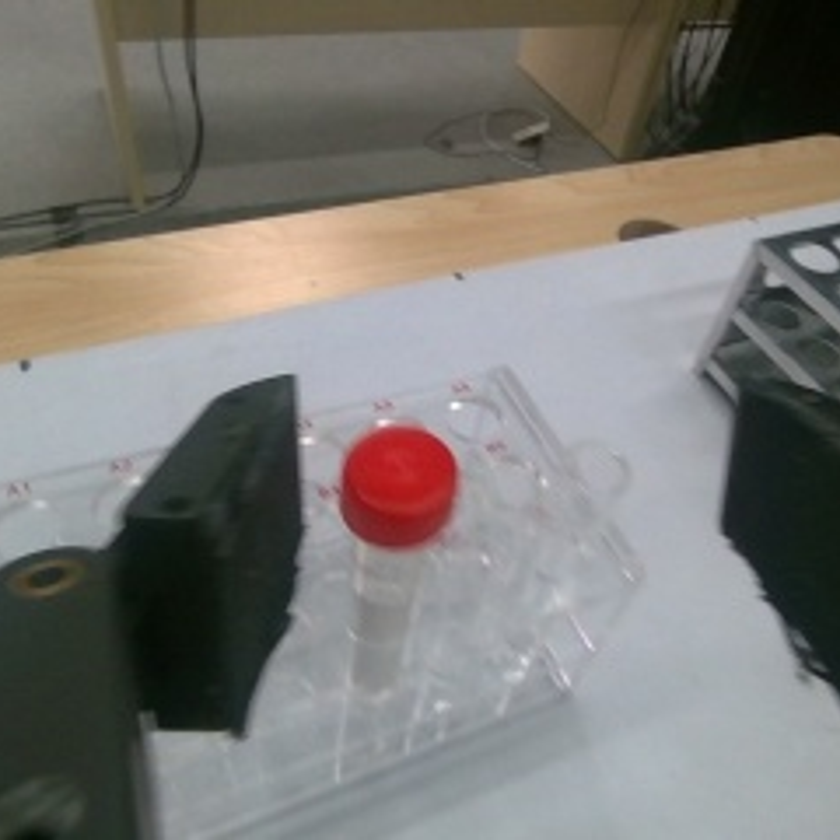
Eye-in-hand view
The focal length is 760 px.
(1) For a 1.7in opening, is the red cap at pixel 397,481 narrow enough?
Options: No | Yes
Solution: Yes
